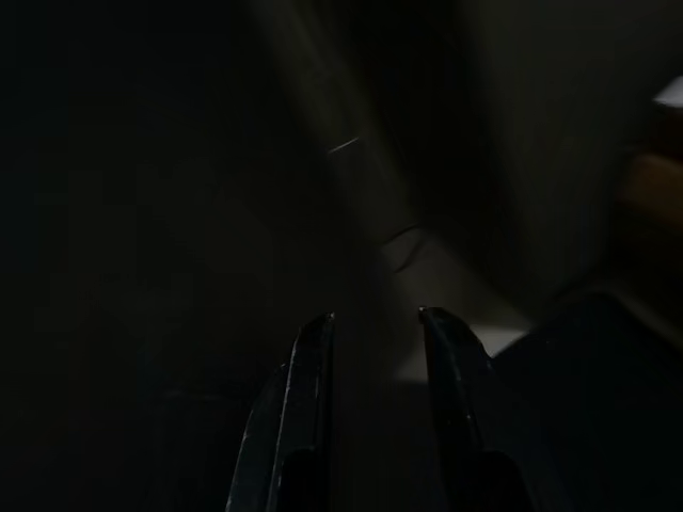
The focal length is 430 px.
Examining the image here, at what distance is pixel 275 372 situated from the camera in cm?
8.1

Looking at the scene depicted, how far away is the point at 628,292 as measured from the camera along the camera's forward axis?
2.793 ft

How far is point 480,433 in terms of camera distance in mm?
68

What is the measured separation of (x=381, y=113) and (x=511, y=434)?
2.517 ft

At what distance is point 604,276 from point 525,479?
37.22 inches

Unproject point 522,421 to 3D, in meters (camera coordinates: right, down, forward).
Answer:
(0.029, 0.028, 0.070)

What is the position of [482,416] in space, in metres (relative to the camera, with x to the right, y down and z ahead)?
(0.023, 0.027, 0.070)

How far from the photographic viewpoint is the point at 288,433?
69 millimetres

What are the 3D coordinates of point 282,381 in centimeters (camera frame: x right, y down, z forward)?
(-1.1, 2.4, 8.0)

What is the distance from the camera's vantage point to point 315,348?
0.088 metres

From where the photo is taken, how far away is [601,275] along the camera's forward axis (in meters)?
0.862

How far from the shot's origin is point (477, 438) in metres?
0.068

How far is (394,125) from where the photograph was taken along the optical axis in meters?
0.780

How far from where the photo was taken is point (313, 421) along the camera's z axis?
0.234 ft
